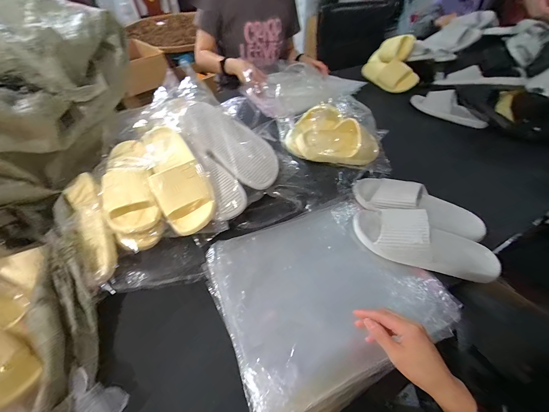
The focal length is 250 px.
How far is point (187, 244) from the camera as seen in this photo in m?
0.531

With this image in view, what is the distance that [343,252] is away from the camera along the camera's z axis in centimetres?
53.5

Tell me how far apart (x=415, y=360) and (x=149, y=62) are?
236.6cm

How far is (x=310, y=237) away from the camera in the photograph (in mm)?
551

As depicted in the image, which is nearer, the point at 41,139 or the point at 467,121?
the point at 41,139

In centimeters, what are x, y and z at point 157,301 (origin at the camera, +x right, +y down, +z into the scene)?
(-24.0, 19.6, 51.9)

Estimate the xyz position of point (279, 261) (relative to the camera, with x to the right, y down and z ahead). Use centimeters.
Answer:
(1.1, 11.2, 50.8)

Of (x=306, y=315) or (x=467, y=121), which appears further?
(x=467, y=121)

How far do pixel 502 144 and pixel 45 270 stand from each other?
1.256 metres

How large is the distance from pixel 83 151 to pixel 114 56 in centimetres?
26.8

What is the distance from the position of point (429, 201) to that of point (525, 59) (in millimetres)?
862

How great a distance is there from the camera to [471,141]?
0.896 m

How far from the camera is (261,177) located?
0.566 meters

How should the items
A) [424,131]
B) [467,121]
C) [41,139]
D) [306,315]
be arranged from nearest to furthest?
[306,315] < [41,139] < [467,121] < [424,131]

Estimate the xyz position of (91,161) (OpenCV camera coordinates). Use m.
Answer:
(-0.455, -0.110, 0.625)

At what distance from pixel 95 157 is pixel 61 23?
31.0cm

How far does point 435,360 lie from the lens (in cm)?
32.5

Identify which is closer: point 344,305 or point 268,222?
point 344,305

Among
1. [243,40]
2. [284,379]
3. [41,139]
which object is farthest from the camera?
[243,40]

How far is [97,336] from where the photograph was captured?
0.405m

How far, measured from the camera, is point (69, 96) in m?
0.543

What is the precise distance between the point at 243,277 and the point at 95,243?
0.907ft

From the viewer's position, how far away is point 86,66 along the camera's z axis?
1.989 ft
